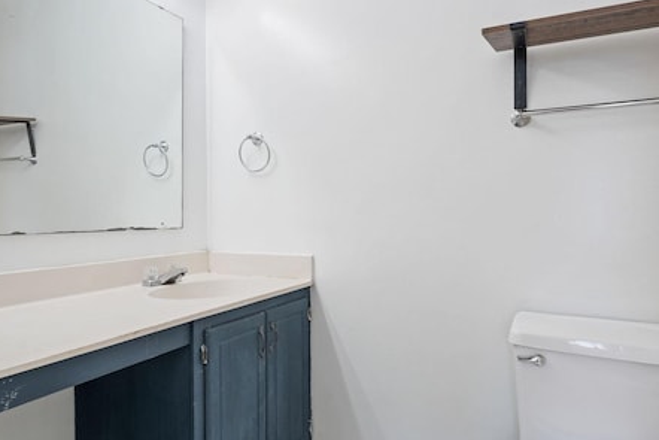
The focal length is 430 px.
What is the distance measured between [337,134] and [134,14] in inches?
38.3

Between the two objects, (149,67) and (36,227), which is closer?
(36,227)

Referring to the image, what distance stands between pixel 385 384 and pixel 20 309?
1283mm

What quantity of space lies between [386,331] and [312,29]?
1303 mm

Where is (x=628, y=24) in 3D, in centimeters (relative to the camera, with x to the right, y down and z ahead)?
(88, -57, 124)

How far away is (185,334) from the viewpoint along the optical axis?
1.27m

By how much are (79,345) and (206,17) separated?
1.72 m

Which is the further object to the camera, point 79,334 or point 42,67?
point 42,67

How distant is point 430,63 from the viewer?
1618 millimetres

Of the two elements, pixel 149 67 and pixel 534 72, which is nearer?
pixel 534 72

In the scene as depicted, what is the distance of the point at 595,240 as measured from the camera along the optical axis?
136 cm

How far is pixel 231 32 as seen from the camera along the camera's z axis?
6.77 ft

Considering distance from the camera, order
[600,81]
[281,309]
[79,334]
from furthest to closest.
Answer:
[281,309]
[600,81]
[79,334]

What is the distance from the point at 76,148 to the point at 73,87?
0.22m

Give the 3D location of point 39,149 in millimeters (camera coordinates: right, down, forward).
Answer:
(-972, -233, 1501)

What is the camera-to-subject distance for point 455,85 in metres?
1.57

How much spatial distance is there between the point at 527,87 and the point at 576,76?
149mm

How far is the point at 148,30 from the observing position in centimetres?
189

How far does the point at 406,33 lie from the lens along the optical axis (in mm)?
1663

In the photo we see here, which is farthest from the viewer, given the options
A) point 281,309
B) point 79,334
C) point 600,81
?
point 281,309

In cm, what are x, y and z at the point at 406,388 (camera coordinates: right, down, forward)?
(31, 67, 166)

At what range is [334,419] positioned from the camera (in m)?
1.80

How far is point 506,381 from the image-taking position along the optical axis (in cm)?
147
